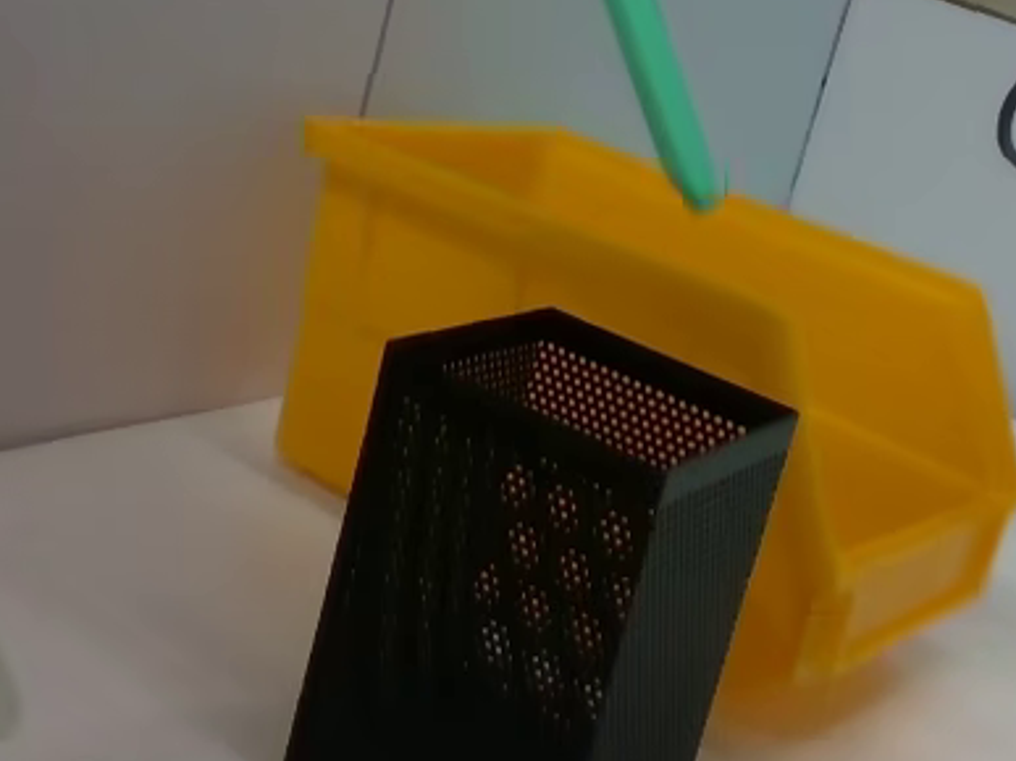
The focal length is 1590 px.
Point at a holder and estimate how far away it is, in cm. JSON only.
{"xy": [531, 594], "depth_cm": 32.8}
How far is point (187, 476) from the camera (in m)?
0.516
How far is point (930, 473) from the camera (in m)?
0.522
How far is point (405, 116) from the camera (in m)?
0.608
